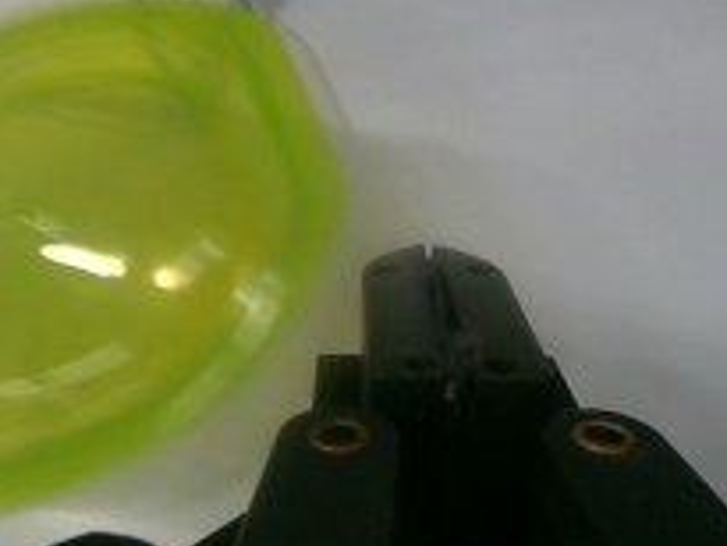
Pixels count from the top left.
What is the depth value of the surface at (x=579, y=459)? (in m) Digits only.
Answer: 0.069
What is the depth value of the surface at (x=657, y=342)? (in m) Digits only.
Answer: 0.164
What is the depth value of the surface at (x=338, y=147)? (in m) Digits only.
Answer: 0.203
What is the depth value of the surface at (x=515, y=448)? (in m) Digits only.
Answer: 0.079
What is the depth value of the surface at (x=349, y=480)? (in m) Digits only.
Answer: 0.067
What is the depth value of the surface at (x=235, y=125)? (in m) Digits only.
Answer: 0.133
